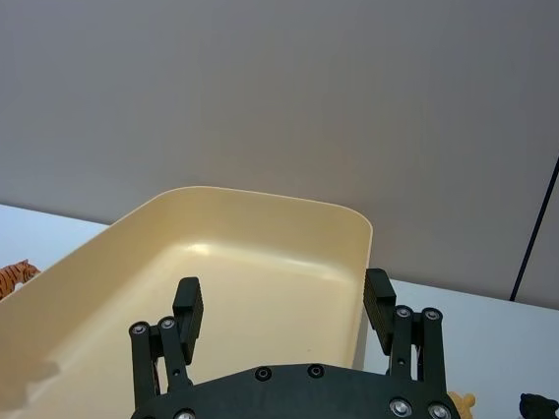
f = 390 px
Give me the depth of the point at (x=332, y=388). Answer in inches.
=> 4.4
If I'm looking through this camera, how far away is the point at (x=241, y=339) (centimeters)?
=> 36.1
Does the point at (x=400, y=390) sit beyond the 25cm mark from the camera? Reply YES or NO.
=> NO
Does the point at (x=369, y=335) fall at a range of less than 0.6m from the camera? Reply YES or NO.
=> YES
